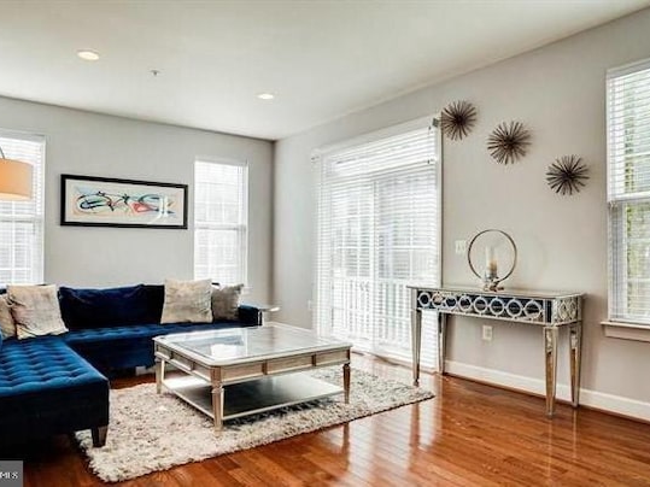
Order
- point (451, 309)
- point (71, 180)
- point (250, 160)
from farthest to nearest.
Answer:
point (250, 160) > point (71, 180) > point (451, 309)

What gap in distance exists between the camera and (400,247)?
4.84 m

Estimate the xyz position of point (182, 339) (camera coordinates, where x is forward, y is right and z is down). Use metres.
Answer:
(3.58, -1.02, 0.69)

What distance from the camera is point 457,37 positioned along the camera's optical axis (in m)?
3.53

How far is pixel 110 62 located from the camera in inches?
155

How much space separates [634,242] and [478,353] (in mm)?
1493

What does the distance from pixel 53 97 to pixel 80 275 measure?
1.81m

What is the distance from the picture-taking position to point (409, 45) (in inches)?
144

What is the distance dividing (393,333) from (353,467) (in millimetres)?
2495

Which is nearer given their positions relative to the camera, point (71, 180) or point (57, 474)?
point (57, 474)

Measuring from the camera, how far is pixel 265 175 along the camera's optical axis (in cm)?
670

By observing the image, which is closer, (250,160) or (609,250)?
(609,250)

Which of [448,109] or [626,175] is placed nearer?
[626,175]

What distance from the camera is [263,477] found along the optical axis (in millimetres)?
2363

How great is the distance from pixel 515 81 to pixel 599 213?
4.11 ft

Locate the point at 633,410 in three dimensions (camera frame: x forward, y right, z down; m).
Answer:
(3.17, 1.99, 1.07)

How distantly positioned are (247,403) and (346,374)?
69cm

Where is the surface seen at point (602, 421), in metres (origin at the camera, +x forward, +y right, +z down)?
(3.15, 1.77, 1.14)

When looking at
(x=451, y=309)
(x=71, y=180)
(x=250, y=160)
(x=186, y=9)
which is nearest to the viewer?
(x=186, y=9)

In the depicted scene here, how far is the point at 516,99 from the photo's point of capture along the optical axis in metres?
3.87

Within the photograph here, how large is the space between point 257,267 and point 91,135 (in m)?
2.52

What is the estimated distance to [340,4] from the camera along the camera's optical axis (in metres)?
3.04

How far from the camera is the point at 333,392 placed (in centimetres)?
335
